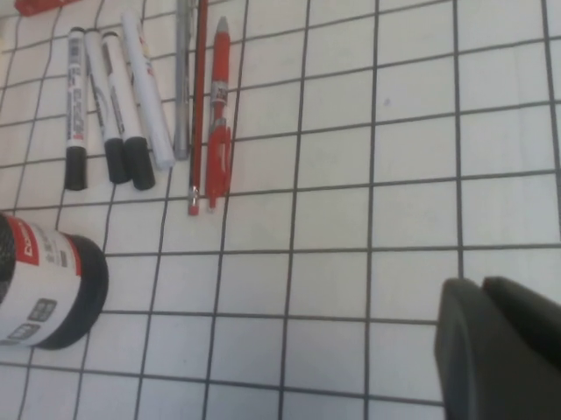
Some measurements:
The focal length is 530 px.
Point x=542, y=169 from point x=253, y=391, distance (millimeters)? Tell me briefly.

Roughly 197 millimeters.

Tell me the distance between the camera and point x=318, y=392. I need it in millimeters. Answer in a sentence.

It's roughly 288 millimeters from the lens.

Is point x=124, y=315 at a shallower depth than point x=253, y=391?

No.

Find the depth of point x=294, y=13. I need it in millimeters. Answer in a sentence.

I'd say 376 millimeters.

